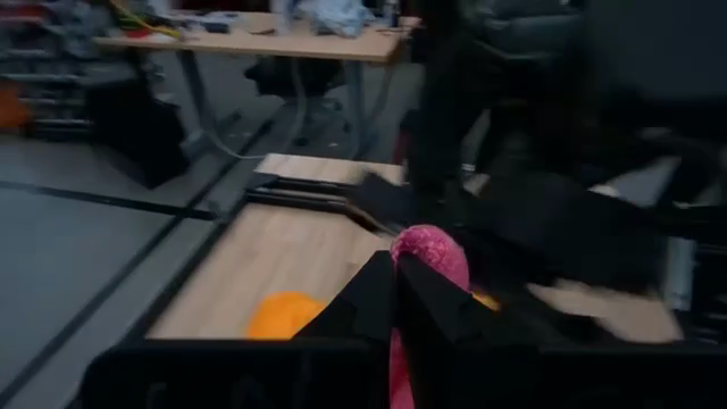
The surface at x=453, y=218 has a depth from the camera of 7.4in.
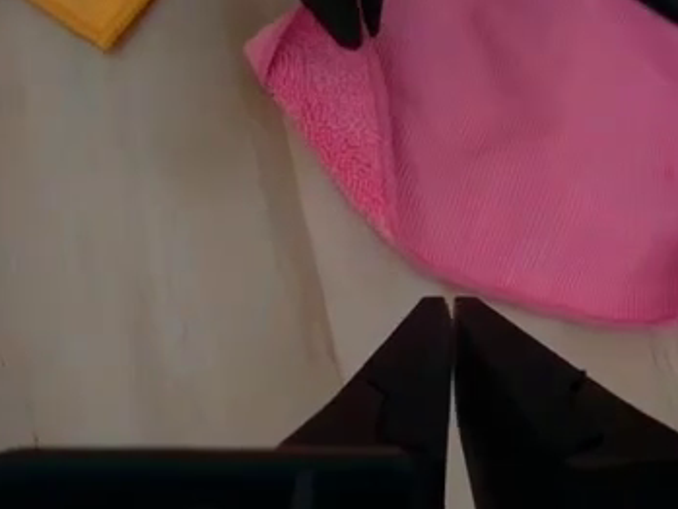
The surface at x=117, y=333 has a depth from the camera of 9.2in.
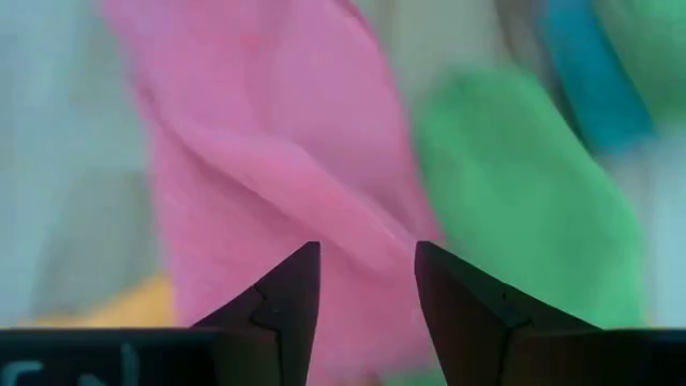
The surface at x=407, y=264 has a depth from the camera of 7.0in.
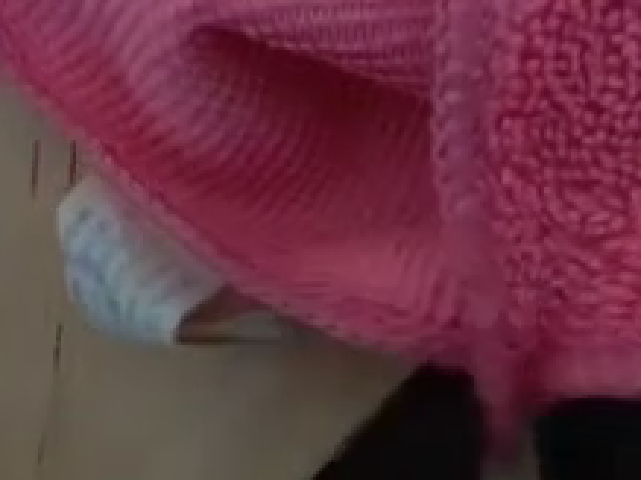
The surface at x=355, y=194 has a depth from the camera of 3.9in.
